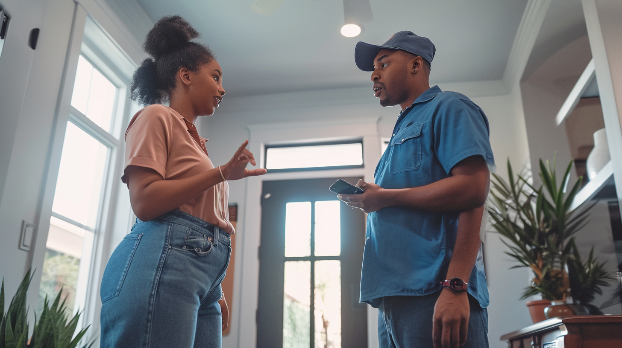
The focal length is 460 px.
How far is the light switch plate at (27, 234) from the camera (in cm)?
213.4
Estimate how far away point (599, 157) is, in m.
2.676
